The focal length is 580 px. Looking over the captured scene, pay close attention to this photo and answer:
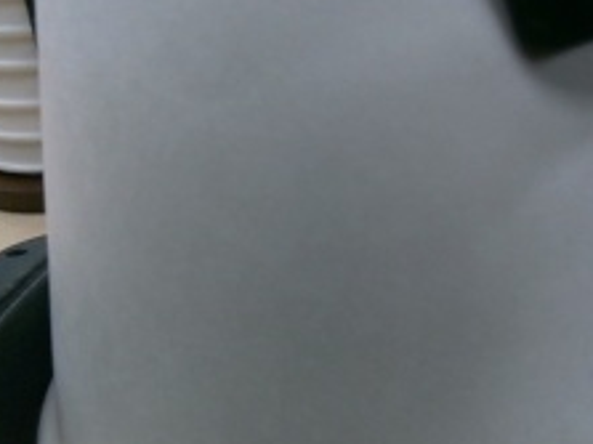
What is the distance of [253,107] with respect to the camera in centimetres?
4.3

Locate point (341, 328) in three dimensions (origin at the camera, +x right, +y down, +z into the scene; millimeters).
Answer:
(4, 8, 46)

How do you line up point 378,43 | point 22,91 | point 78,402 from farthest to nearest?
point 22,91
point 78,402
point 378,43

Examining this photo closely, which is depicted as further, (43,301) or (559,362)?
(43,301)

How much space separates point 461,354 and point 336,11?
0.094 ft

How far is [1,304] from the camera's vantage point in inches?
2.74

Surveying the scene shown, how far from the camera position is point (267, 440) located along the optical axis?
0.050 meters

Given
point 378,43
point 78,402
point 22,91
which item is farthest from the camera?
point 22,91

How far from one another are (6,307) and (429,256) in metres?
0.051

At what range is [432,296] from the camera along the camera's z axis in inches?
1.79

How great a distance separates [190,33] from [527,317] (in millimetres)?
35

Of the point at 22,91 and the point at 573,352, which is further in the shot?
the point at 22,91

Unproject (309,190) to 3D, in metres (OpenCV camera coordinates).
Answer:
(0.001, -0.002, 0.044)

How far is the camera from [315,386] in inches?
1.88

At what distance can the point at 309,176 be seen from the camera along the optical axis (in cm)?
4.3

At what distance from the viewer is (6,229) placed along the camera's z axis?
24.4 centimetres

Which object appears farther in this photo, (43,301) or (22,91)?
(22,91)

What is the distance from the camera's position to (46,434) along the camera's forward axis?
70mm

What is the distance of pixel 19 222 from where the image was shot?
9.79 inches

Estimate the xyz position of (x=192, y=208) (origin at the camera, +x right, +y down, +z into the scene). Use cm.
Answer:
(-0.8, -0.1, 4.7)

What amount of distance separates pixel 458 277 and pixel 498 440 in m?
0.015
